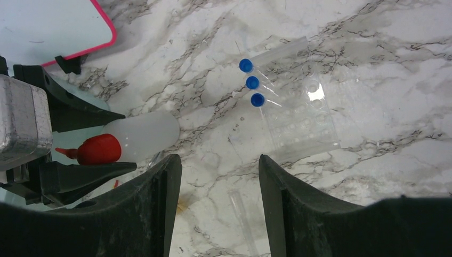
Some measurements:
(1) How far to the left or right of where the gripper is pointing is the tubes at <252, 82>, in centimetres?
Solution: It comes to 3.1 cm to the right.
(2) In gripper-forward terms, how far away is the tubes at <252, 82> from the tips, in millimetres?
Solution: The tubes at <252, 82>: 105 mm.
